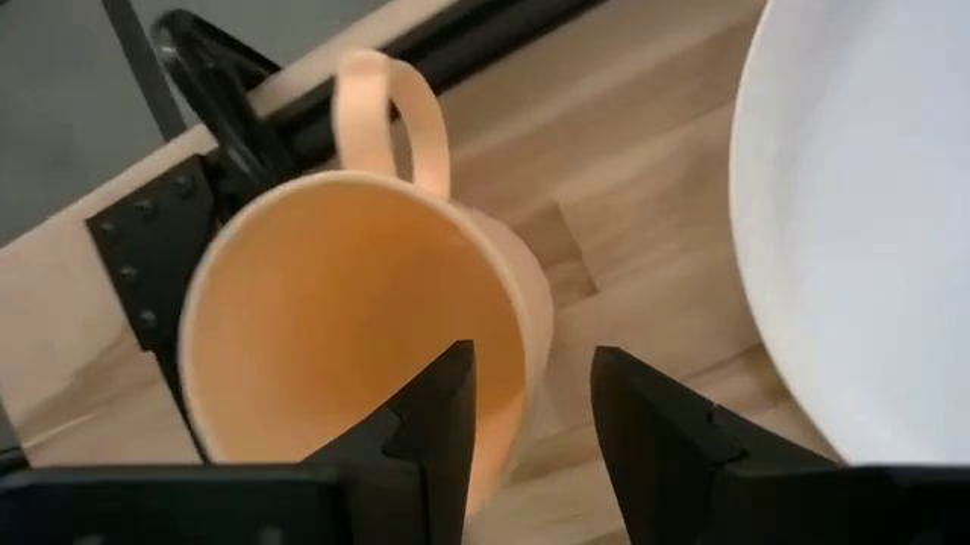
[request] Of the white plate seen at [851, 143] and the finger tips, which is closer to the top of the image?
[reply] the white plate seen at [851, 143]
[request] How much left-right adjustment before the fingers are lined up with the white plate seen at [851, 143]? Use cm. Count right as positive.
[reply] 13.0
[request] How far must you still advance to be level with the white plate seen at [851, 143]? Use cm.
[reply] 9.9
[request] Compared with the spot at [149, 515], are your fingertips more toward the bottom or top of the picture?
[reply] top
